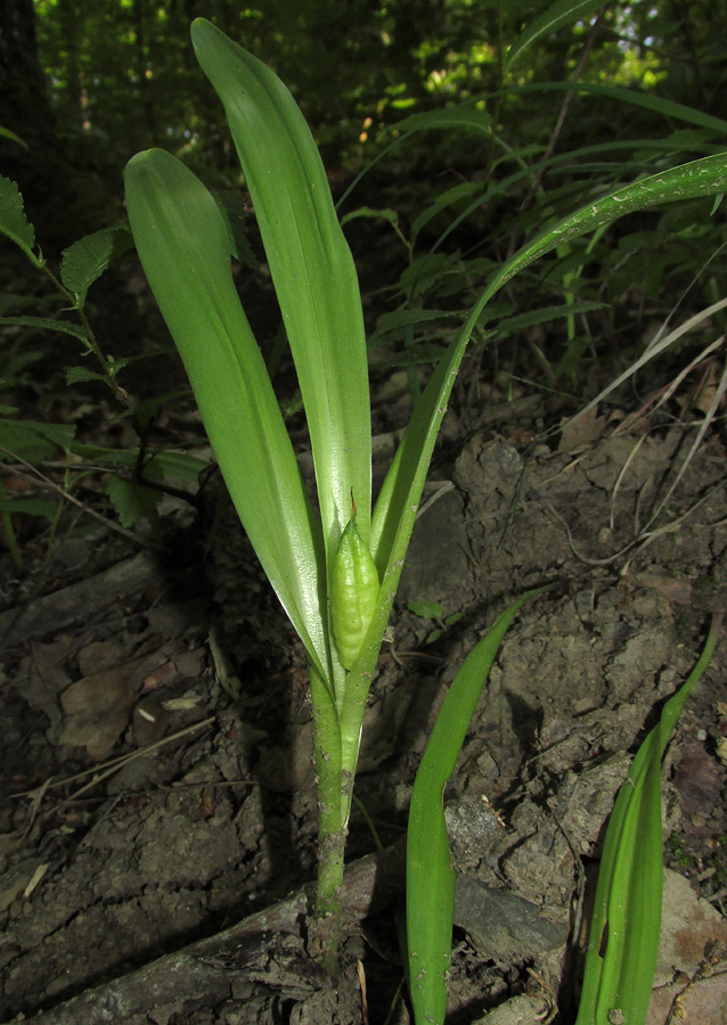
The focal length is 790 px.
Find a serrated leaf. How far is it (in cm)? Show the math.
Location: (92, 257)
Edges: (65, 285), (125, 227)
Size in the image = sqrt((125 - 65)**2 + (285 - 227)**2) = 83 px
Physical size ~ 2.6 cm
Distance = focal length * physical size / size in the image = 790 * 2.6 / 83 = 24.7 cm
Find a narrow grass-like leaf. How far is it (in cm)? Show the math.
Location: (301, 273)
Edges: (210, 23), (365, 538)
Size in the image = sqrt((365 - 210)**2 + (538 - 23)**2) = 538 px
Physical size ~ 13.2 cm
Distance = focal length * physical size / size in the image = 790 * 13.2 / 538 = 19.4 cm
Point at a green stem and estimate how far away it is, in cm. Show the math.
Location: (328, 826)
Edges: (312, 666), (333, 974)
Size in the image = sqrt((333 - 312)**2 + (974 - 666)**2) = 309 px
Physical size ~ 7.8 cm
Distance = focal length * physical size / size in the image = 790 * 7.8 / 309 = 19.9 cm
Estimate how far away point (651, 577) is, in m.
0.30
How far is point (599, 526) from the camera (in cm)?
32.6
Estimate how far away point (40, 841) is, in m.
0.29
